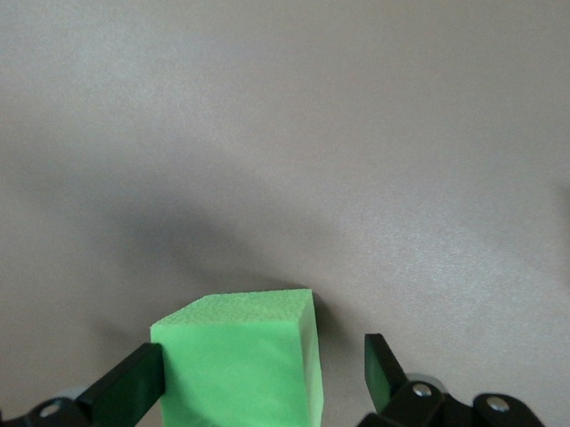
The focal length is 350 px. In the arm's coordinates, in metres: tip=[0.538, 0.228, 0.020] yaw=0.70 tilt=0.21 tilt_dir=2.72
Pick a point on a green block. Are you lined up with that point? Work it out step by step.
Green block: pixel (236, 365)
Where the gripper would land: (264, 340)
Offset right in the image ≈ -0.006 m
Offset up in the image ≈ 0.000 m
Image right, in the arm's axes = (cos(yaw), sin(yaw)) = (cos(0.70), sin(0.70)) = (0.765, 0.644)
Image up, in the arm's axes = (-sin(yaw), cos(yaw)) = (-0.644, 0.765)
Move = offset right × image right + offset up × image up = -0.006 × (0.765, 0.644) + 0.000 × (-0.644, 0.765) = (-0.005, -0.004) m
New position = tip + move = (0.538, 0.228) + (-0.005, -0.004) = (0.533, 0.224) m
Distance to move = √((-0.005)² + (-0.004)²) = 0.006 m
Lined up (within 0.02 m)? 0.006 < 0.02, so yes
